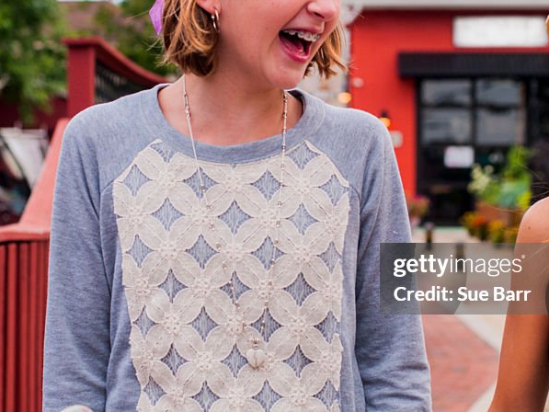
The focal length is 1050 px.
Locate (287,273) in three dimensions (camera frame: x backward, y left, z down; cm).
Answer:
(-182, -2, 12)

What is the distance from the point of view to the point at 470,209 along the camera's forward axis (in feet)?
69.2

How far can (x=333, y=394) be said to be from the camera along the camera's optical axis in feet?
6.03

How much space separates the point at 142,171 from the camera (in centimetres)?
186

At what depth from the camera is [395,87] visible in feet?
67.7

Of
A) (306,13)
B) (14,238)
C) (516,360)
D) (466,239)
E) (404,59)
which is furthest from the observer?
(404,59)

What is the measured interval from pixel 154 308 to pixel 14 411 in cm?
210

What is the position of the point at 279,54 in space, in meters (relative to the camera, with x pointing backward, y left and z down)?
(-1.82, -0.01, -0.26)

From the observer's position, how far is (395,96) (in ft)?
67.7

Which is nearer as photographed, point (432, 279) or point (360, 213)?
point (360, 213)

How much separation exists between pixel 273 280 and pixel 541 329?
2.01 ft

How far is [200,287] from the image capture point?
1807 mm

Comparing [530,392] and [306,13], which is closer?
[306,13]

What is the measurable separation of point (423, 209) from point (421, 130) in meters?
5.45

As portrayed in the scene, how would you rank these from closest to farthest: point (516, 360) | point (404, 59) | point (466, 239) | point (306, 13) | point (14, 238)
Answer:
point (306, 13)
point (516, 360)
point (14, 238)
point (466, 239)
point (404, 59)

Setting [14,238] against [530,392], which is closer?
[530,392]

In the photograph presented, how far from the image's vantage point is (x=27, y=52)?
934 inches

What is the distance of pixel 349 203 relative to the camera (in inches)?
74.2

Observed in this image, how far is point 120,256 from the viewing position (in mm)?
1842

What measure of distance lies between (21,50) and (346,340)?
2298 centimetres

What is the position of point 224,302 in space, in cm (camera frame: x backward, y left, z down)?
(-181, 9, 17)

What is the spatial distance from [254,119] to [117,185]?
0.28m

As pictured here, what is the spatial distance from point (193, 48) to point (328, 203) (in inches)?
14.4
